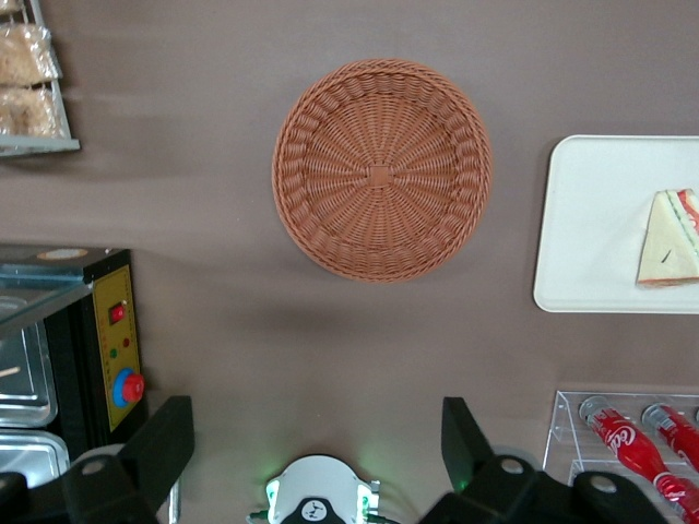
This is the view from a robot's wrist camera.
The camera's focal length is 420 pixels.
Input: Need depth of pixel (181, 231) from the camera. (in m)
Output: 0.645 m
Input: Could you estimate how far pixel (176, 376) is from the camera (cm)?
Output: 71.0 cm
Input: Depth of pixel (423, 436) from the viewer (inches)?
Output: 28.9 in
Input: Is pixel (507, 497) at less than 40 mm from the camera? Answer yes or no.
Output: No
